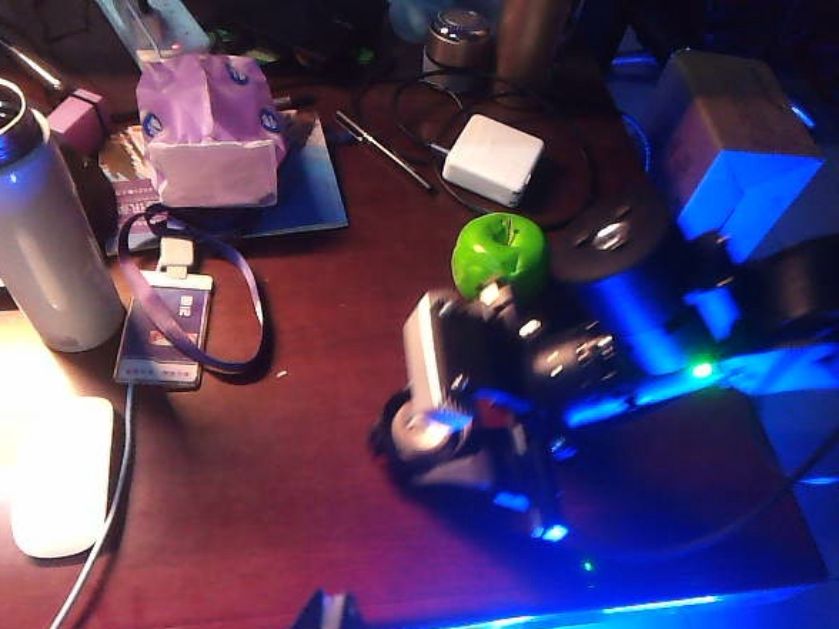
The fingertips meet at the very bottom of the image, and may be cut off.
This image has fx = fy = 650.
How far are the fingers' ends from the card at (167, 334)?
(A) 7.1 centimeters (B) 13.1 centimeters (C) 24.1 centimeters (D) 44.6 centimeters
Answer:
(D)
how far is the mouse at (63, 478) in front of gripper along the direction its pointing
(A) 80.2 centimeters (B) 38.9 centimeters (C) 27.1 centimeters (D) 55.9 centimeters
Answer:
(C)
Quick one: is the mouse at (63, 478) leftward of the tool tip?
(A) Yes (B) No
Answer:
(A)
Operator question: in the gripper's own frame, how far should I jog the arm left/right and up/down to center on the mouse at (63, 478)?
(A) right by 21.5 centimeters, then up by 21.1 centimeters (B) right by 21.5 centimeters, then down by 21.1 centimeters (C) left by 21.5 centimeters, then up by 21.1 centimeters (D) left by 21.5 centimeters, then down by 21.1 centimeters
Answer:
(D)
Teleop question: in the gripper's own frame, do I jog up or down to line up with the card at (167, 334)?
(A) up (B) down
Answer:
(B)
